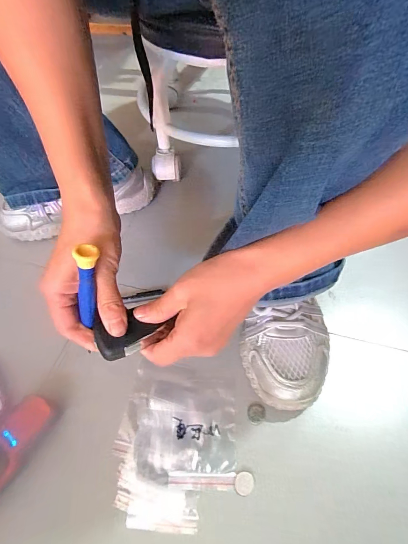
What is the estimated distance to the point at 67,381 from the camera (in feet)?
1.25

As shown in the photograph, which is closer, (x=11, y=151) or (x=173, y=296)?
(x=173, y=296)

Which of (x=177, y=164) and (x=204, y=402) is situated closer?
(x=204, y=402)

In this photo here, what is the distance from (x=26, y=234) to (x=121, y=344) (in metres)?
0.33

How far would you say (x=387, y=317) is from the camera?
1.533ft

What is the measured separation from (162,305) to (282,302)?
13.5cm

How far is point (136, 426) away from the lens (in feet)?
1.12

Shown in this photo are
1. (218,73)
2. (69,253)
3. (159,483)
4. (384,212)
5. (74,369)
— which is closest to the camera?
(384,212)

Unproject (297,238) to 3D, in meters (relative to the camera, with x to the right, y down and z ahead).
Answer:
(0.065, -0.023, 0.215)

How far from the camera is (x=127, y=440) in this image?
1.101ft

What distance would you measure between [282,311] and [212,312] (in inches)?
5.49

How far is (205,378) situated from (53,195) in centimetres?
31.3

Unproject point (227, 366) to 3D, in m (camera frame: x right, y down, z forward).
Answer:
(0.029, 0.116, 0.380)

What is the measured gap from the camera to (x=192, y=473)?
31.5 centimetres

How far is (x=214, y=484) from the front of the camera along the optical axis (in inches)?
12.23

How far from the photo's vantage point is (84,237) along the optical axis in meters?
0.23

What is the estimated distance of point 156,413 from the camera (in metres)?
0.35

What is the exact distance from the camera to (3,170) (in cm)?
39.6

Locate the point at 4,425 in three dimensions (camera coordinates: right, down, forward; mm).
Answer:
(-212, 164, 331)

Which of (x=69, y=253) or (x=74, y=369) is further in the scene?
(x=74, y=369)

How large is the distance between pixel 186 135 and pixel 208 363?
347mm

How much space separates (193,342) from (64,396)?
236 millimetres

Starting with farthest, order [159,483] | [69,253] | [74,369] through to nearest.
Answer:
[74,369] → [159,483] → [69,253]
